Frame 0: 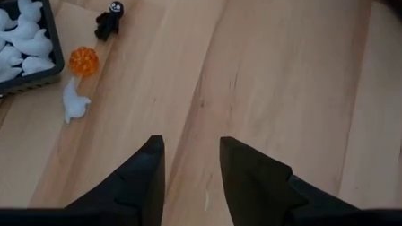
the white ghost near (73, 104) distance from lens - 221 mm
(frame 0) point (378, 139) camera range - 268 mm
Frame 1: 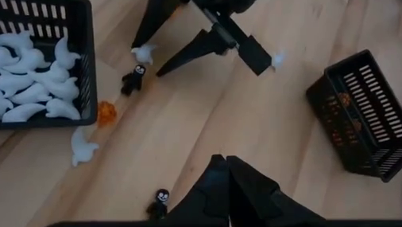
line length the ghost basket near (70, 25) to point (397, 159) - 422 mm
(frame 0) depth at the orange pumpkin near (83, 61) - 226 mm
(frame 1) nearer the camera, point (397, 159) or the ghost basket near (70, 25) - The ghost basket near (70, 25)
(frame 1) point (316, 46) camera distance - 409 mm
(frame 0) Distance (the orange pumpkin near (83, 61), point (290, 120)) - 181 mm
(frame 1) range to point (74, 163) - 229 mm
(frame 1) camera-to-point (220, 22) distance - 251 mm
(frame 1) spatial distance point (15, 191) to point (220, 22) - 231 mm
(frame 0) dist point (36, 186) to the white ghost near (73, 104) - 68 mm
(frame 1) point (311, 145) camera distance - 344 mm
